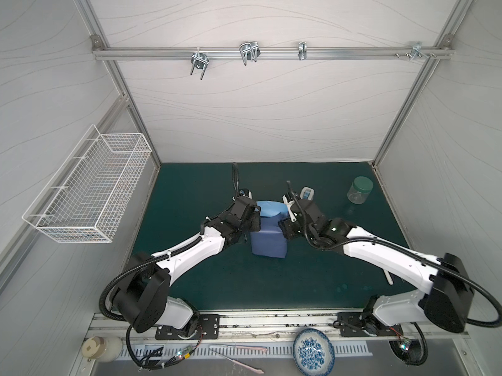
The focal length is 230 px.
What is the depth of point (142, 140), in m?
0.78
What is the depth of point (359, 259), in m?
0.55
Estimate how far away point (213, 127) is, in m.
1.10
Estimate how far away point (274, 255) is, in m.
0.90
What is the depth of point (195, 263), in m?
0.53
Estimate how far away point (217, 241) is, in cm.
58.0
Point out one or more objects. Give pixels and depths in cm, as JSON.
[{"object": "green lid clear jar", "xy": [359, 192], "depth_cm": 102.7}]
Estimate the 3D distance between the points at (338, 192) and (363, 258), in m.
0.59
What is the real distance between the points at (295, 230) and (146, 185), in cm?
85.3
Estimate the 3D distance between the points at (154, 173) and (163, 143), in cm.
18.9
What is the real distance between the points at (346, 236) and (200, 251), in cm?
34.7
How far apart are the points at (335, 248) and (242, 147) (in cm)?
79.6
